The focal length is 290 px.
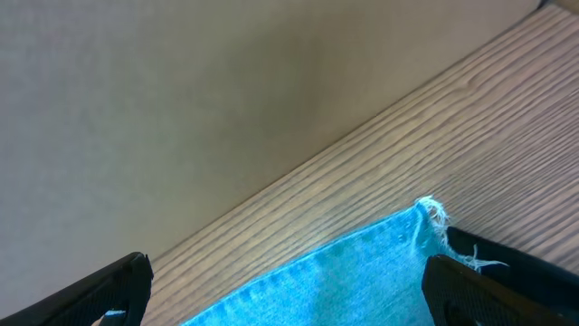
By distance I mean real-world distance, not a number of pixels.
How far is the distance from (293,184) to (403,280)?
124 mm

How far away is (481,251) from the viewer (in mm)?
193

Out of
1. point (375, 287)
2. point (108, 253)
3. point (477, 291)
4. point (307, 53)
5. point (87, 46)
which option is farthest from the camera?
point (108, 253)

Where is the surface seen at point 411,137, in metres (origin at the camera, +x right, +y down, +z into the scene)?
(0.112, -0.022, 0.264)

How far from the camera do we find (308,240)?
25.7cm

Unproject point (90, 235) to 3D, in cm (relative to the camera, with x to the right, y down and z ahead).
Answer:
(-15.0, 5.7, 22.2)

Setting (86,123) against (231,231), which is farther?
(231,231)

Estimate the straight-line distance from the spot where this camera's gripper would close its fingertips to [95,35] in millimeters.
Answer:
122

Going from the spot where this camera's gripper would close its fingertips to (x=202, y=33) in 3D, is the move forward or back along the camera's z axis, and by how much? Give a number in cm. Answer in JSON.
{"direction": "forward", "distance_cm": 4.9}

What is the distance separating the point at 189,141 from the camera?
0.645 feet

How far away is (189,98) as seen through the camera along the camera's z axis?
0.556 feet

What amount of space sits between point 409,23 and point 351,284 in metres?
0.200

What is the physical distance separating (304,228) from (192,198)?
3.97 inches

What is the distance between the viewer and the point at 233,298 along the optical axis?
0.831 ft

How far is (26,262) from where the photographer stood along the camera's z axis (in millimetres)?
210

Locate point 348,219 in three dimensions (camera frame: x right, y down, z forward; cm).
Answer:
(5.3, 5.0, 25.2)

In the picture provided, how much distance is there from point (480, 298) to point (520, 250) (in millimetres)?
181

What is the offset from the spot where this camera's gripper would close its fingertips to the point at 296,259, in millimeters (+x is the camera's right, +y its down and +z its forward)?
(8, 49, 157)

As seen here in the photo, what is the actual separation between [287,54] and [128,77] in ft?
0.293

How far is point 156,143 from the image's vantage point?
0.601 ft

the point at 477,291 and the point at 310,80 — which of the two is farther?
the point at 310,80

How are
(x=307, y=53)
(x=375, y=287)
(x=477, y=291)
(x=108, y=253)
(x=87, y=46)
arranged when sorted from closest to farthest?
(x=477, y=291)
(x=87, y=46)
(x=307, y=53)
(x=375, y=287)
(x=108, y=253)

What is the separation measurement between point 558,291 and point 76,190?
0.958ft

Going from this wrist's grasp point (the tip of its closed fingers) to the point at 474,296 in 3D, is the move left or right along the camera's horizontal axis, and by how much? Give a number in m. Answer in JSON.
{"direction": "right", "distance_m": 0.046}

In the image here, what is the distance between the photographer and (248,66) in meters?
0.172

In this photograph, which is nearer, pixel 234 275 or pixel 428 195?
pixel 428 195

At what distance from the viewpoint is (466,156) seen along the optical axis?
24.1 centimetres
